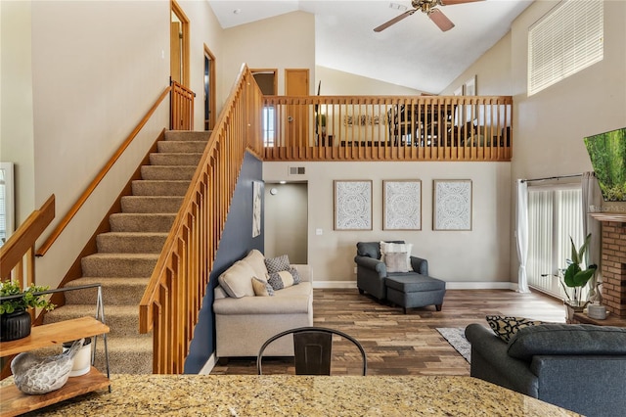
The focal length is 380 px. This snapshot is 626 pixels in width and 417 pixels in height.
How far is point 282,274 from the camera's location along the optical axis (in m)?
4.97

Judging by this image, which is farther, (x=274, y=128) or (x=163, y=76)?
(x=274, y=128)

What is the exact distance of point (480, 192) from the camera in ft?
23.7

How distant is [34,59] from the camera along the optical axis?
3.00 meters

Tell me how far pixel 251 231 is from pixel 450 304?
3367mm

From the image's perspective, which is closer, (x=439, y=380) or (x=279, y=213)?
(x=439, y=380)

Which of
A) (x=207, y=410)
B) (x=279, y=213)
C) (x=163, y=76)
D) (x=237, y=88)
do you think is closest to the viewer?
(x=207, y=410)

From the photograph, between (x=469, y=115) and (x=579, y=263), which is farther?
(x=469, y=115)

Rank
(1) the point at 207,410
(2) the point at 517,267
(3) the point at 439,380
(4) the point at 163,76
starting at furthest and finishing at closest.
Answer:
(2) the point at 517,267
(4) the point at 163,76
(3) the point at 439,380
(1) the point at 207,410

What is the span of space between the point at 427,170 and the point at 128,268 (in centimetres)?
560

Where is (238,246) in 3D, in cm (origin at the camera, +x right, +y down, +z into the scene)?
(-95, 48, 478)

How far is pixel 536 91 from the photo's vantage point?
20.8 ft

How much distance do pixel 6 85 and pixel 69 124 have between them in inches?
22.4

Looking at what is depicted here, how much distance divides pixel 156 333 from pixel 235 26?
816cm

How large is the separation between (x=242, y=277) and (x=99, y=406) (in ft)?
8.87

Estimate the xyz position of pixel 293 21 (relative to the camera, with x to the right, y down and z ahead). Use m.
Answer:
(-0.43, -4.26, 8.56)

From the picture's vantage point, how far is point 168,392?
1292 mm

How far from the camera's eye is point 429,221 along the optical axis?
23.7ft

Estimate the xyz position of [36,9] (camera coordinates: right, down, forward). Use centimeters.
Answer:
(-220, -159, 301)

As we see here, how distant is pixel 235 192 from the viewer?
4.44 metres

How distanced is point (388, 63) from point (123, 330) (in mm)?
9333

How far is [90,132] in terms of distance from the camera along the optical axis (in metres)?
3.79

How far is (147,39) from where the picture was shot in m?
5.03
